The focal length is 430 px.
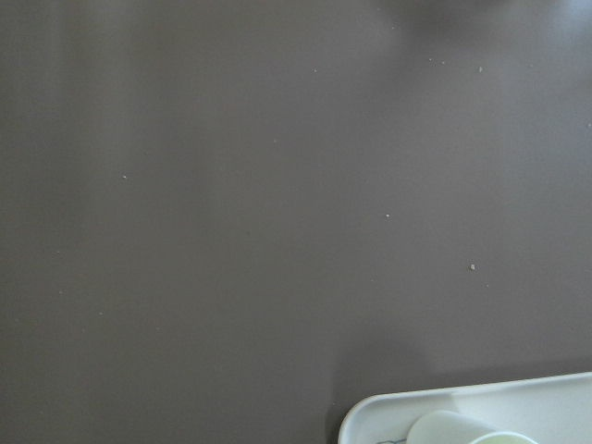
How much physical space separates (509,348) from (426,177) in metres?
0.15

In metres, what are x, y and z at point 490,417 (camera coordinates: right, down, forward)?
(0.150, 0.149, 0.331)

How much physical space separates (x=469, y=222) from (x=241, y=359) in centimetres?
21.1

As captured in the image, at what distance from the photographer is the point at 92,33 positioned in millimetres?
335

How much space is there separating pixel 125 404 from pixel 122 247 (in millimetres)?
111

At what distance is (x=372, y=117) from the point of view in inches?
13.97

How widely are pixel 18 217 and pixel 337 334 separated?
0.25 metres

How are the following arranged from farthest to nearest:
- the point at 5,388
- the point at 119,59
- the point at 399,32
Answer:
the point at 399,32, the point at 119,59, the point at 5,388

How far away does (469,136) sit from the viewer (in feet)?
1.19

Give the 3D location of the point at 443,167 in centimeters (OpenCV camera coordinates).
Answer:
(12.2, -4.7, 35.7)

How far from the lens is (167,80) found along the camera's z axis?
338 millimetres

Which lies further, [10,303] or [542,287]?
[542,287]

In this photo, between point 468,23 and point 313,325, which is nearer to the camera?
point 313,325

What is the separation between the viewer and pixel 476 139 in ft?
1.19

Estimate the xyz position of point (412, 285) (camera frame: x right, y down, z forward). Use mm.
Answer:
(91, 48, 340)

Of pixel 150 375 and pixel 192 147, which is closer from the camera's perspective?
pixel 150 375

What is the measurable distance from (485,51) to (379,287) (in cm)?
22.8

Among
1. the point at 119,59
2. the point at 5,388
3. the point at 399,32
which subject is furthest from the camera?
the point at 399,32

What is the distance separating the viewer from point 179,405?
0.31 meters

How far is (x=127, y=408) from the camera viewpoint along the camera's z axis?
0.992ft

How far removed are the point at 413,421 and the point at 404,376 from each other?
0.109 feet

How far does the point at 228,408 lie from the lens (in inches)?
12.22

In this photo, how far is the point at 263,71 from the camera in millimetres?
348
